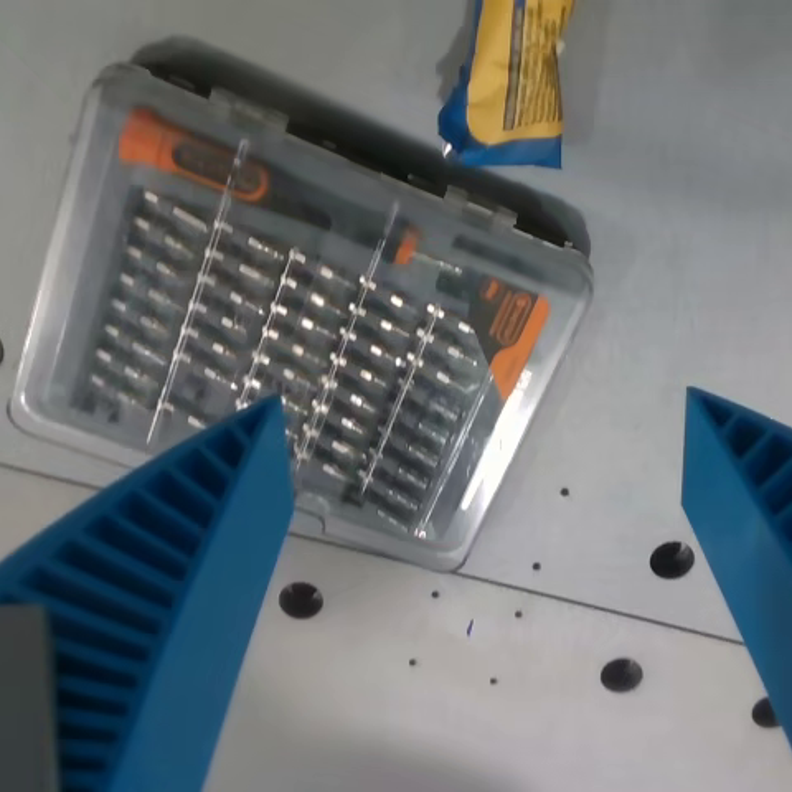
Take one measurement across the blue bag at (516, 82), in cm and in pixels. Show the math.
Real span ~ 3.1 cm
Edge pixels: (459, 78), (559, 86)
Apparent span = sqrt((559 - 459)**2 + (86 - 78)**2) = 100 px
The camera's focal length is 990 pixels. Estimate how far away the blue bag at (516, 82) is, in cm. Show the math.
Distance from the camera = focal length * real span / apparent span = 990 * 3.1 / 100 = 30.7 cm
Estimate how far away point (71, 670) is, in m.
0.096
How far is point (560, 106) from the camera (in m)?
0.310
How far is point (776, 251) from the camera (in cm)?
35.4
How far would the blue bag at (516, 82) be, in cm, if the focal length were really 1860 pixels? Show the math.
Distance from the camera = focal length * real span / apparent span = 1860 * 3.1 / 100 = 57.7 cm
